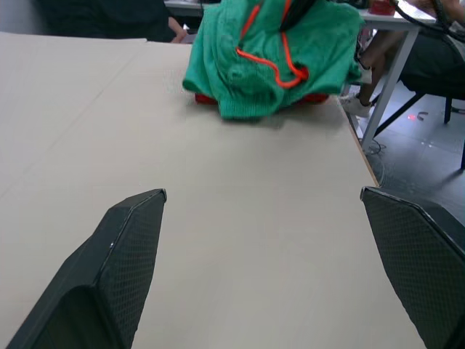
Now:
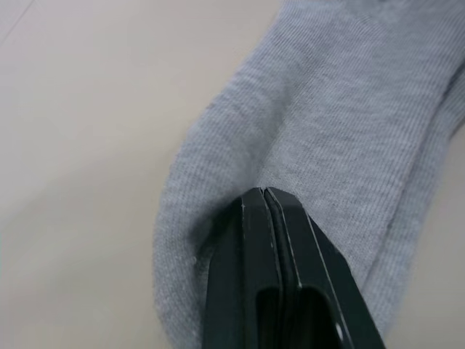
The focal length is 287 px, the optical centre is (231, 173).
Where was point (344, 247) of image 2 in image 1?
out of view
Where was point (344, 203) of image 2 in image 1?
out of view
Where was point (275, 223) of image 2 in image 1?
out of view
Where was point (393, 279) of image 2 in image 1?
out of view
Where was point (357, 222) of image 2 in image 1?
out of view
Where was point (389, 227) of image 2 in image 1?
out of view
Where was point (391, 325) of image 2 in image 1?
out of view
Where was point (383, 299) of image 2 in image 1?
out of view
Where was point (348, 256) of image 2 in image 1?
out of view
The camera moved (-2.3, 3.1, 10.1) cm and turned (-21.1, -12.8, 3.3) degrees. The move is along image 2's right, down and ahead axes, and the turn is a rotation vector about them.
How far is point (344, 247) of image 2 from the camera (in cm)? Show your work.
In image 1: out of view, so can't triangulate
Depth by eye ~ 7.8 cm
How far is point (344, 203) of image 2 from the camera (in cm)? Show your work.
In image 1: out of view, so can't triangulate
Depth by eye ~ 8.4 cm
